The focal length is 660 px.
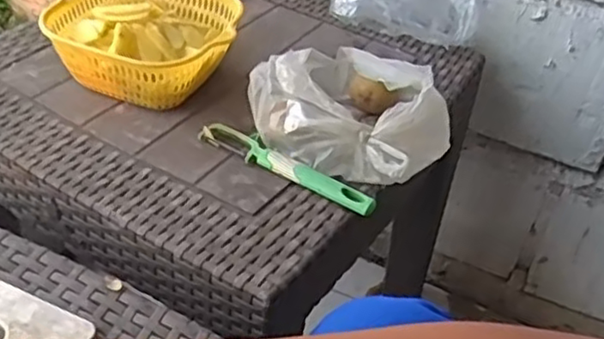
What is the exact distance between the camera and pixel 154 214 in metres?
0.533

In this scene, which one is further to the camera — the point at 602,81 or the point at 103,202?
the point at 602,81

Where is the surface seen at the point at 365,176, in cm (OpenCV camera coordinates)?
(5.6, 0.6, 58.4)

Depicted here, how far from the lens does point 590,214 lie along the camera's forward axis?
3.002ft

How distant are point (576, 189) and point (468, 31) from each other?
0.288m

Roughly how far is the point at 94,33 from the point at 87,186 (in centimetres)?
15.7

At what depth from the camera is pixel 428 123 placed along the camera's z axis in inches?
23.16

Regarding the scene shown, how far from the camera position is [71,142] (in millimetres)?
592

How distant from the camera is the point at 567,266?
0.980 m

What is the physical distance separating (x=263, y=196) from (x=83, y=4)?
28.4cm

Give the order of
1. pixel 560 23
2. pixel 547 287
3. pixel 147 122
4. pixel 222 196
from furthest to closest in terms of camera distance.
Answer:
1. pixel 547 287
2. pixel 560 23
3. pixel 147 122
4. pixel 222 196

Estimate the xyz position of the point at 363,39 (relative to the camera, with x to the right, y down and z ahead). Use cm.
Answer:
(7.4, -15.5, 79.3)

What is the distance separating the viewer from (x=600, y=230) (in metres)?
0.923

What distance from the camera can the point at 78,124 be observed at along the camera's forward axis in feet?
2.009

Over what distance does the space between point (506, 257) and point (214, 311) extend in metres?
0.630

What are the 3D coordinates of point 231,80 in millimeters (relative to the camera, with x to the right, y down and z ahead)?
(-74, -93, 691)

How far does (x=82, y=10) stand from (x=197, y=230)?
0.275 meters

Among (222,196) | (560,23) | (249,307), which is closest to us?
(249,307)

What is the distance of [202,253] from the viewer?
1.661 ft

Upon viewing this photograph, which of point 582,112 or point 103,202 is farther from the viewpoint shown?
point 582,112

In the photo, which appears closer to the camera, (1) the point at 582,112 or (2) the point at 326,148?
(2) the point at 326,148

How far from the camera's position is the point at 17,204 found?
23.89 inches

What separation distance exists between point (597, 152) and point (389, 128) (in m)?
0.425
